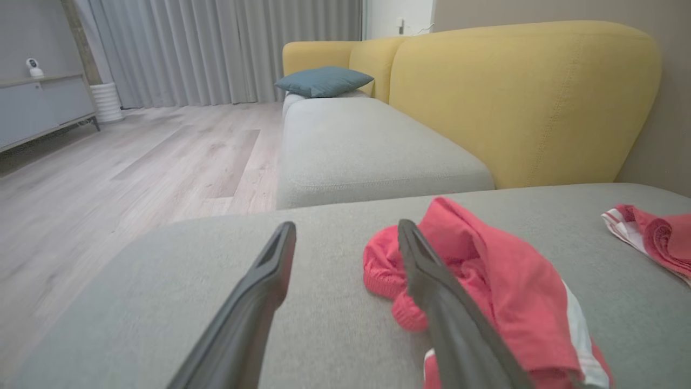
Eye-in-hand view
(1) which is deeper the garment at (486, 281) or the spot at pixel (610, 200)
Solution: the spot at pixel (610, 200)
(2) which is deeper the spot at pixel (422, 78) or the spot at pixel (140, 244)
Solution: the spot at pixel (422, 78)
(3) which is deeper the spot at pixel (266, 127) or the spot at pixel (513, 257)
Solution: the spot at pixel (266, 127)
(4) which is deeper the spot at pixel (358, 125) or the spot at pixel (631, 30)
Solution: the spot at pixel (358, 125)
(5) dist the spot at pixel (513, 257) to the garment at (486, 281)? Don't use digits.
Solution: two centimetres
(6) Distance, the spot at pixel (358, 125) to the spot at pixel (422, 78)? Don't use digits.
Solution: forty-four centimetres
(7) What is the Euclidean distance between the spot at pixel (610, 200) and the spot at pixel (631, 30)? Don't use digits.
Solution: forty centimetres
